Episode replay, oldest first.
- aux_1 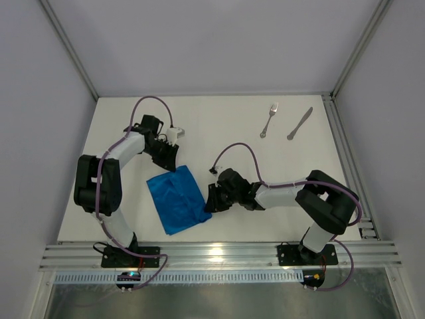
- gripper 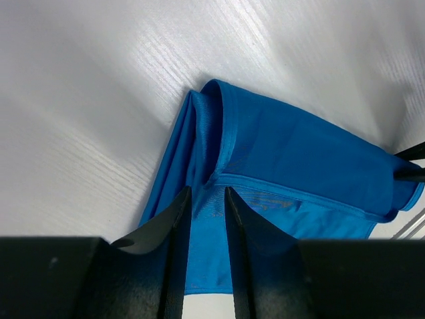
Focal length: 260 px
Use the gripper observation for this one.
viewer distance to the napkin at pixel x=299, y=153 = 19.4 cm
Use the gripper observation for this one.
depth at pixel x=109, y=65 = 14.5 cm
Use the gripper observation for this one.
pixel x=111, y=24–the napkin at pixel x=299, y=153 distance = 14.6 cm
